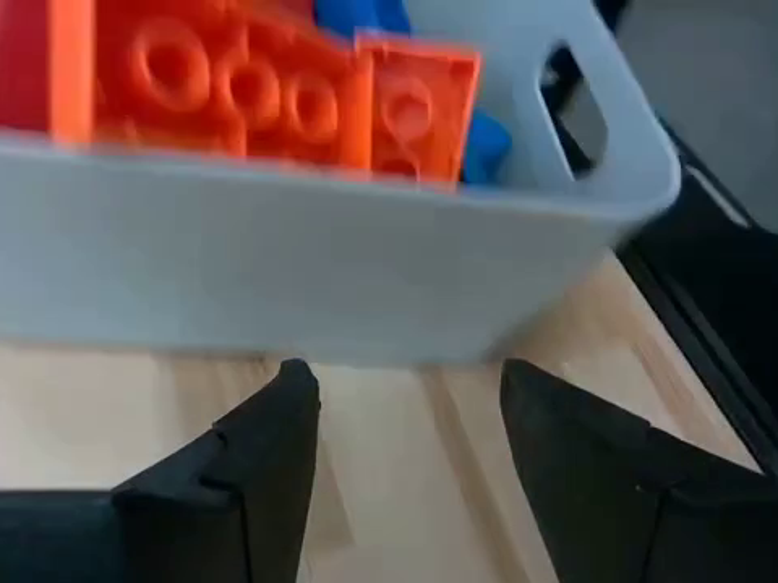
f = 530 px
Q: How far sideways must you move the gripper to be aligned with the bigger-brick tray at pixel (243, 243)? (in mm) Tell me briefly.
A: From here, 35 millimetres left.
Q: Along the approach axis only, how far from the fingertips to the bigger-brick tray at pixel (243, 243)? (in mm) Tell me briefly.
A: Still 10 millimetres.
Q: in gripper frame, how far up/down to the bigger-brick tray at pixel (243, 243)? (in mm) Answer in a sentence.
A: Go 28 millimetres up.
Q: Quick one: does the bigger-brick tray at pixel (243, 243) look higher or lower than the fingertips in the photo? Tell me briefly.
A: In the photo, the bigger-brick tray at pixel (243, 243) appears higher than the fingertips.
